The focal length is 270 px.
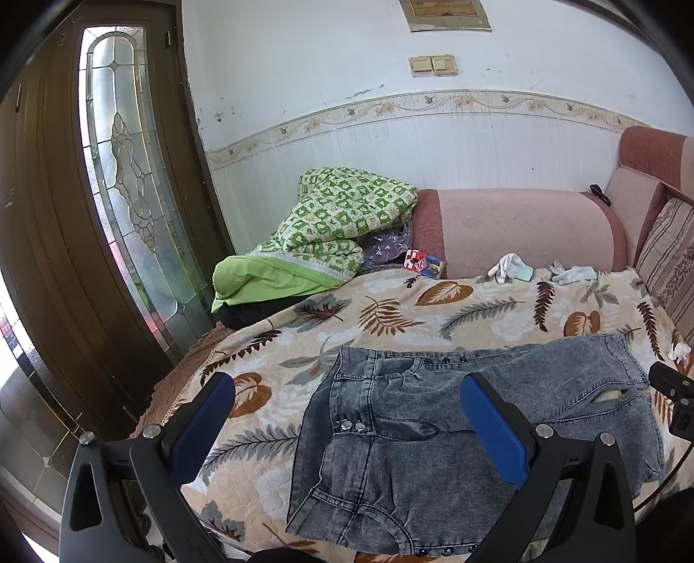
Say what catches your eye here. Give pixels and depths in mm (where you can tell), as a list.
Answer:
- leaf-print bedspread (391, 312): 632 mm
- door (87, 217)

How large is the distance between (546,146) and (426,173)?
0.526m

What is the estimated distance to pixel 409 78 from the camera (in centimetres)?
71.0

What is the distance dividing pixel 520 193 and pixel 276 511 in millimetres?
1057

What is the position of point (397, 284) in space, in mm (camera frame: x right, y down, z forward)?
(143, -36, 727)

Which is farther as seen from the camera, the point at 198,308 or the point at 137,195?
the point at 198,308

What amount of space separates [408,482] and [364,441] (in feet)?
0.295

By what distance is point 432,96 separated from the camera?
2.391 ft

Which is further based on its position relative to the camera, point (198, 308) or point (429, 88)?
point (198, 308)

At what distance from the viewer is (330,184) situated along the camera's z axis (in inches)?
33.02

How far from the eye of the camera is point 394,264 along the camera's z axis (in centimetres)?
80.4

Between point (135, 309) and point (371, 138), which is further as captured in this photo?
point (371, 138)

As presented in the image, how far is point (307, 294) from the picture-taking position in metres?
0.709

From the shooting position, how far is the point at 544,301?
1.747ft

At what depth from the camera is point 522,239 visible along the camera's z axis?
2.119ft

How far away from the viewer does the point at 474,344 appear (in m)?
0.486

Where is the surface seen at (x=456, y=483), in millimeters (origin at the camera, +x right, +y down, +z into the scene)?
(137, 231, 248)

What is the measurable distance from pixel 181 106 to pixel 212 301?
0.948 metres
